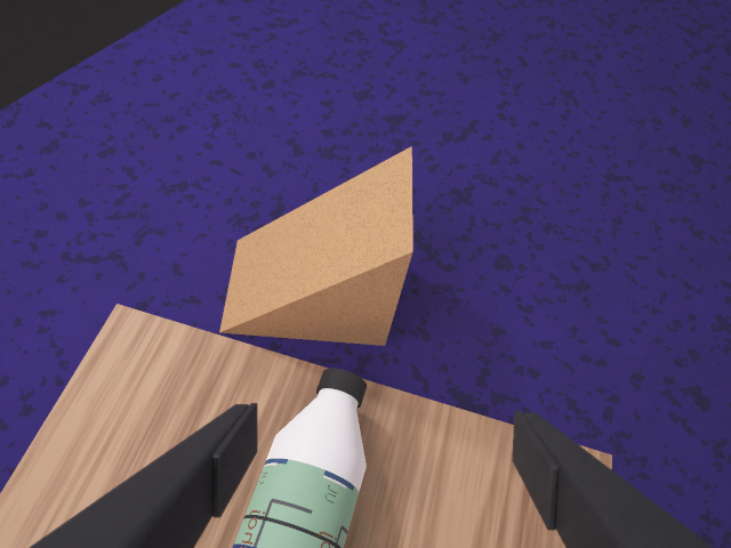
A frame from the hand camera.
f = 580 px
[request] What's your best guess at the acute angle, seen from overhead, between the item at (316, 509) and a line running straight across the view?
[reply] 74 deg
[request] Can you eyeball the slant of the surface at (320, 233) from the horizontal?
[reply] 45 deg
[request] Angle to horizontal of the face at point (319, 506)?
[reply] 20 deg
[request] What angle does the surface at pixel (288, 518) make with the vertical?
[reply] 83 deg
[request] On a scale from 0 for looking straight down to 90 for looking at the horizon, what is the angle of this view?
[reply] 33 deg
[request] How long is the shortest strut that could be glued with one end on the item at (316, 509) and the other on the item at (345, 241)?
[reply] 3.9 centimetres
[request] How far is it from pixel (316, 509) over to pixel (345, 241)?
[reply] 16.0 centimetres
